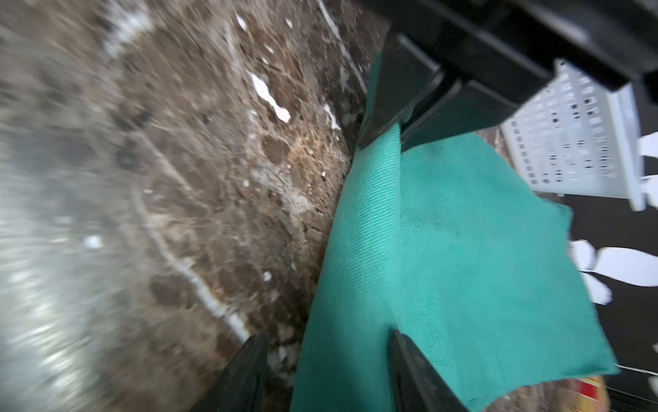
Question: Which direction, left or right, aligns the end effector with the teal cloth near (449, 263)?
Answer: Right.

Question: After going 12 cm forward, am I still short of the teal cloth near (449, 263)? (yes/no)
Answer: No.

